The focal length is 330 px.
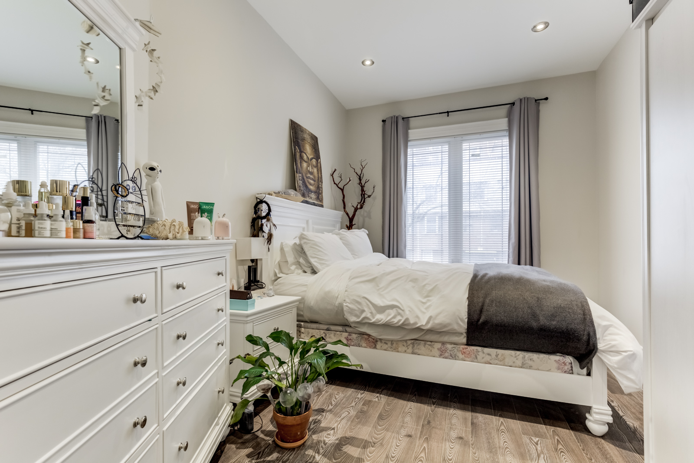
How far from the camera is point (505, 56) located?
331cm

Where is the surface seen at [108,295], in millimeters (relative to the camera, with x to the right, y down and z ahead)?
(-574, 155, 791)

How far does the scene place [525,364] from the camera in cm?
178

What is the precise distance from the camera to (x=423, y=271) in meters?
2.27

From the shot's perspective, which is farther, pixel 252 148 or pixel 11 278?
pixel 252 148

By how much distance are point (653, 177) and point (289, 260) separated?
2197 millimetres

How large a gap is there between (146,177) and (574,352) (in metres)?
2.27

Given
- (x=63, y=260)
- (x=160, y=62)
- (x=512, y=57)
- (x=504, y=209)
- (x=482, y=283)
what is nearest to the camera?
(x=63, y=260)

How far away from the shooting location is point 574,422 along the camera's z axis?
1753mm

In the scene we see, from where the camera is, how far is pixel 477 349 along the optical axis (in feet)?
6.13

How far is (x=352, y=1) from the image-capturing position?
2502 millimetres

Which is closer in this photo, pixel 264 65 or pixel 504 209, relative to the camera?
pixel 264 65

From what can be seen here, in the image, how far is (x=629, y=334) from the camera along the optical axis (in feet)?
5.34

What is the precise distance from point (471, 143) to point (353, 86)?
163 cm

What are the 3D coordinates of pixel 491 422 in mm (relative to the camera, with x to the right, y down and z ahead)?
(773, 1021, 1761)

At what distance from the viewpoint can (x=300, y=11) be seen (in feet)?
8.53

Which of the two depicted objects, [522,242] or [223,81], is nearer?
[223,81]

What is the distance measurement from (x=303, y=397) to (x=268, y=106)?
87.7 inches

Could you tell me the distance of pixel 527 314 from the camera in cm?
176

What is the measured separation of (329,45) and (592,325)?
301cm

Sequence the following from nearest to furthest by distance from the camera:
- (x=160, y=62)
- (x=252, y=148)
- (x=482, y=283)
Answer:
(x=160, y=62)
(x=482, y=283)
(x=252, y=148)

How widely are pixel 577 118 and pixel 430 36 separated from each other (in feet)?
6.51

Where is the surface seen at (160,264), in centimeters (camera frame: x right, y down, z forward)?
(-58, 10, 102)
